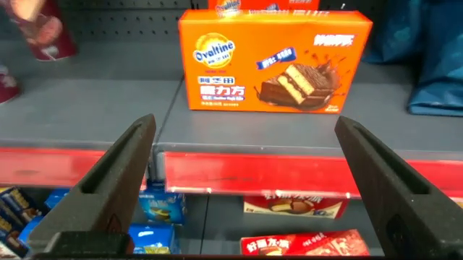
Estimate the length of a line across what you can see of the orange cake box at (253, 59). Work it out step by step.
Physical size ≈ 17.6 cm
Edges: (183, 58), (358, 62)
Apparent size = √((358 - 183)² + (62 - 58)²) = 175 px
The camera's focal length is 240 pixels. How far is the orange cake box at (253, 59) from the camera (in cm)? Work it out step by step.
Depth = focal length × physical size / apparent size = 240 × 17.6 / 175 = 24.1 cm
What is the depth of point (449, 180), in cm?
23.2
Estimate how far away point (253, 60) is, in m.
0.240
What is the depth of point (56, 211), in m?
0.066
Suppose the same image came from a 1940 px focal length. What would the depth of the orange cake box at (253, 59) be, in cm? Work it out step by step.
Depth = focal length × physical size / apparent size = 1940 × 17.6 / 175 = 195.1 cm
